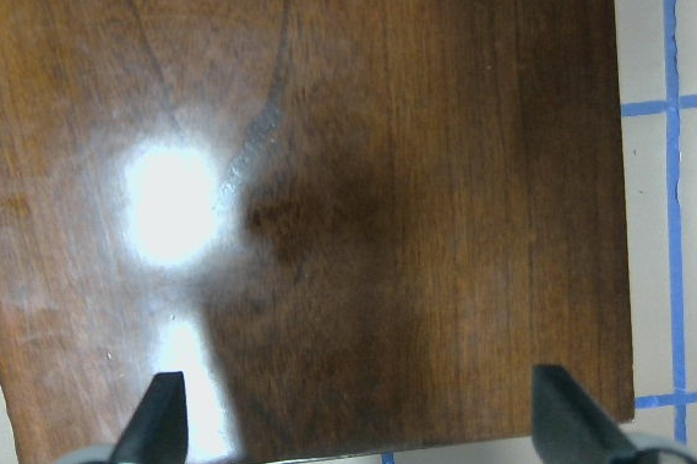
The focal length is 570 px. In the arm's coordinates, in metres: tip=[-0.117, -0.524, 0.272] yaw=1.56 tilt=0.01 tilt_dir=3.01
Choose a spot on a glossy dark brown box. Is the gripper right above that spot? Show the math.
Glossy dark brown box: at (284, 135)
Where the gripper would land: (343, 305)
Error right in the picture ≈ -0.021 m
Error up in the picture ≈ 0.069 m
Picture right, in the arm's axes = (cos(yaw), sin(yaw)) = (cos(1.56), sin(1.56)) = (0.011, 1.000)
Picture up, in the arm's axes = (-sin(yaw), cos(yaw)) = (-1.000, 0.011)
Move = error right × picture right + error up × picture up = -0.021 × (0.011, 1.000) + 0.069 × (-1.000, 0.011) = (-0.069, -0.020) m
New position = tip + move = (-0.117, -0.524) + (-0.069, -0.020) = (-0.186, -0.544) m
Length of the move = √((-0.069)² + (-0.020)²) = 0.072 m
Lined up (within 0.02 m)? 0.072 ≥ 0.02, so no
